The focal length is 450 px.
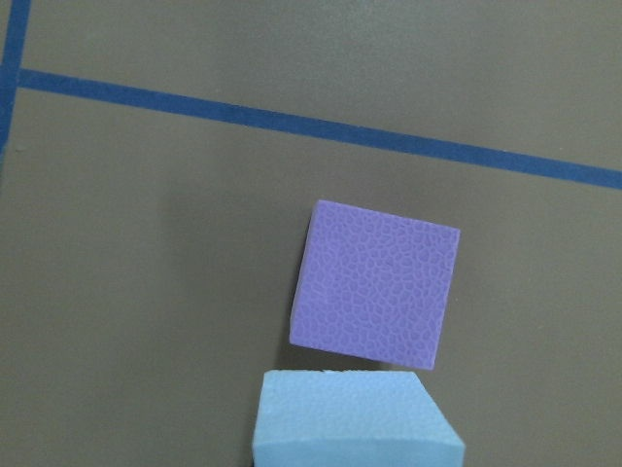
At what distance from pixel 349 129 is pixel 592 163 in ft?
0.452

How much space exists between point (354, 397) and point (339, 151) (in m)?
0.137

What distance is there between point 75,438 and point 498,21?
0.323 m

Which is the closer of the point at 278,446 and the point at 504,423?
the point at 278,446

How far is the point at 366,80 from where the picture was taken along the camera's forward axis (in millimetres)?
244

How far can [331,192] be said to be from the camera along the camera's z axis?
0.244 m

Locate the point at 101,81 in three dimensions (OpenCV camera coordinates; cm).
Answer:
(-11.2, -8.0, 23.8)

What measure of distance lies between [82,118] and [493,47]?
226 millimetres

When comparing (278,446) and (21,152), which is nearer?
(278,446)

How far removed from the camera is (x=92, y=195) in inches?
9.39

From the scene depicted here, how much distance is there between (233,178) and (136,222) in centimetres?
5.7

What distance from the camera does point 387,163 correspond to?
0.804 ft

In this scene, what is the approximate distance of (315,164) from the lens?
0.243m

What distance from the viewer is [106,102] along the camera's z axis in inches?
9.39

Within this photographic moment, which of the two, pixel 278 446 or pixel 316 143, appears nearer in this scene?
pixel 278 446

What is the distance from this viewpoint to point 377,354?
0.184m

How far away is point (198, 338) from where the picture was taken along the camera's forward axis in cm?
24.2

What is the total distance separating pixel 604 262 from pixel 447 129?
0.116 m

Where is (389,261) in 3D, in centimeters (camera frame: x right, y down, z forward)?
(3.2, 1.2, 18.5)

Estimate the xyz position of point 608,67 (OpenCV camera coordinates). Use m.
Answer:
(0.167, -0.092, 0.250)

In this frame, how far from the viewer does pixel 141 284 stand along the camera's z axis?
0.240 metres
